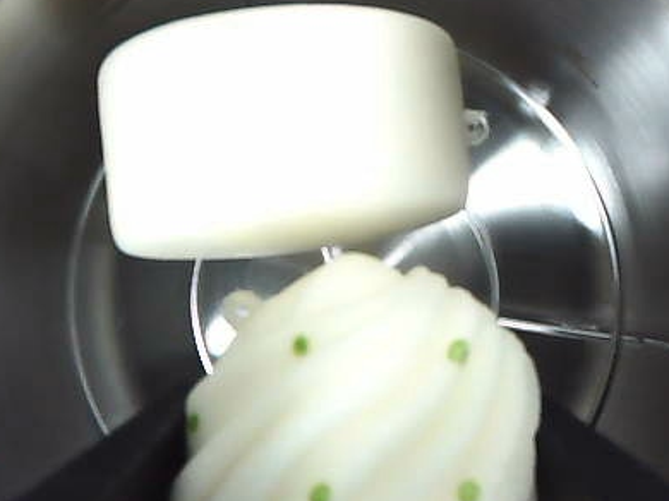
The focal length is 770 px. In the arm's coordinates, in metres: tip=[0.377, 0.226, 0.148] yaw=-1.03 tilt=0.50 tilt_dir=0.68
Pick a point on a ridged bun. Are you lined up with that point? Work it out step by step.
Ridged bun: at (361, 469)
Spot straight below the gripper: (354, 404)
Offset right in the image ≈ 0.002 m
Offset up in the image ≈ -0.004 m
Image right, in the arm's axes = (cos(yaw), sin(yaw)) = (cos(-1.03), sin(-1.03)) = (0.515, -0.857)
Image up, in the arm's axes = (-sin(yaw), cos(yaw)) = (0.857, 0.515)
Move = offset right · image right + offset up · image up = 0.002 · (0.515, -0.857) + (-0.004) · (0.857, 0.515) = (-0.002, -0.004) m
Goal = tip + move = (0.377, 0.226) + (-0.002, -0.004) = (0.375, 0.222) m
Length of the move = √((-0.002)² + (-0.004)²) = 0.004 m
Lined up (within 0.02 m)? 0.004 < 0.02, so yes
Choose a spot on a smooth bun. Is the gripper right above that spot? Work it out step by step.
Smooth bun: at (285, 126)
Spot straight below the gripper: (354, 404)
Offset right in the image ≈ -0.009 m
Offset up in the image ≈ 0.041 m
Image right, in the arm's axes = (cos(yaw), sin(yaw)) = (cos(-1.03), sin(-1.03)) = (0.515, -0.857)
Image up, in the arm's axes = (-sin(yaw), cos(yaw)) = (0.857, 0.515)
Move = offset right · image right + offset up · image up = -0.009 · (0.515, -0.857) + 0.041 · (0.857, 0.515) = (0.031, 0.029) m
Goal = tip + move = (0.377, 0.226) + (0.031, 0.029) = (0.408, 0.255) m
Length of the move = √(0.031² + 0.029²) = 0.042 m
Lined up (within 0.02 m)? 0.042 ≥ 0.02, so no
